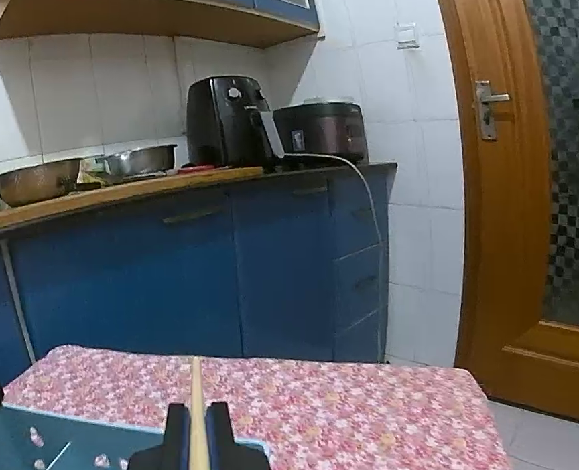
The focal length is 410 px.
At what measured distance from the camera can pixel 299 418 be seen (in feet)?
1.195

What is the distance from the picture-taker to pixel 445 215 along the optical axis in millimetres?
1359

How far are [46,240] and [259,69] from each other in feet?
4.335

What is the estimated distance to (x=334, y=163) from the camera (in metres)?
1.272

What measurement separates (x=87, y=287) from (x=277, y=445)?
46.4 centimetres

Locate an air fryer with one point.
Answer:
(229,121)

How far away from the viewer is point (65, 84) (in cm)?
103.2

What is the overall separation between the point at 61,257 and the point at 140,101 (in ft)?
2.657

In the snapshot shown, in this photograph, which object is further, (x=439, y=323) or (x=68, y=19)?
(x=439, y=323)

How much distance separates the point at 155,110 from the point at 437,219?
101.4cm

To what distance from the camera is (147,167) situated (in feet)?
3.362

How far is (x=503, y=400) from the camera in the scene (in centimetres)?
124.8

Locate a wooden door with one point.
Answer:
(574,148)

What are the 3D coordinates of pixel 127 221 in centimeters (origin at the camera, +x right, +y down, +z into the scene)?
(-28.2, -3.0, 68.7)

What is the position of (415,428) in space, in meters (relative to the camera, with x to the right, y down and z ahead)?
(0.125, 0.169, 0.340)

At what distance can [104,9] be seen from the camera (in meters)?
0.923

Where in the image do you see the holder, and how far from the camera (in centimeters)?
[11,449], 20.2 centimeters

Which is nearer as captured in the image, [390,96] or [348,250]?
[348,250]

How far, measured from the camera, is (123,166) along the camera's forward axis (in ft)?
3.307

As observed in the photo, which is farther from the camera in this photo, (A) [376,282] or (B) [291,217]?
(A) [376,282]
